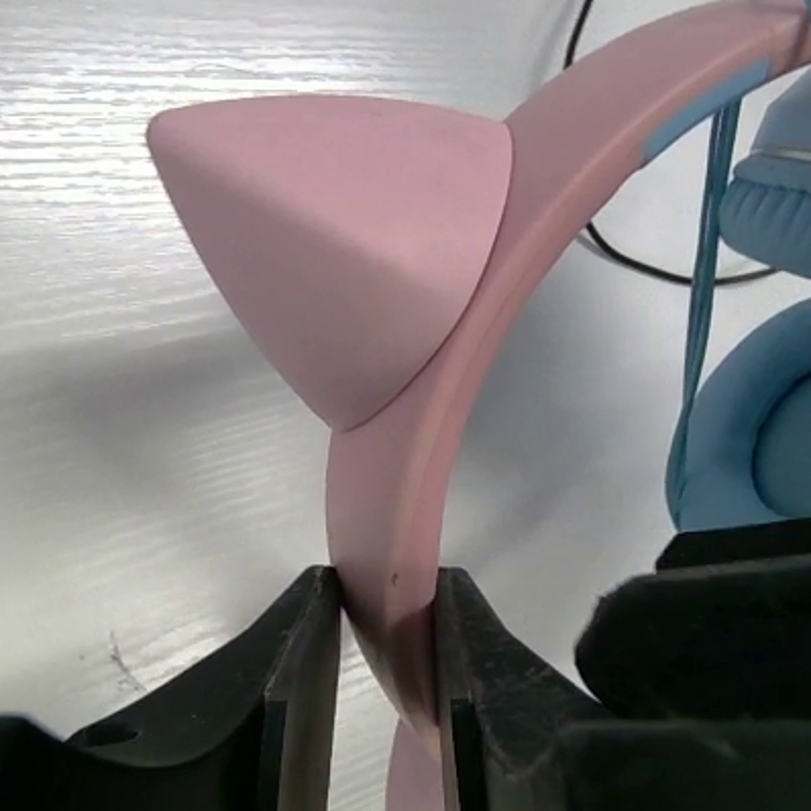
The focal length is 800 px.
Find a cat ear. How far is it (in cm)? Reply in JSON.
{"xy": [341, 217], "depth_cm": 11.1}
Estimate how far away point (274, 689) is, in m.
0.089
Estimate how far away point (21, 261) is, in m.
0.178
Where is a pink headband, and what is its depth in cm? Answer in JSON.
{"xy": [377, 237], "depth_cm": 11.0}
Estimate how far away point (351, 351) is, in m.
0.119
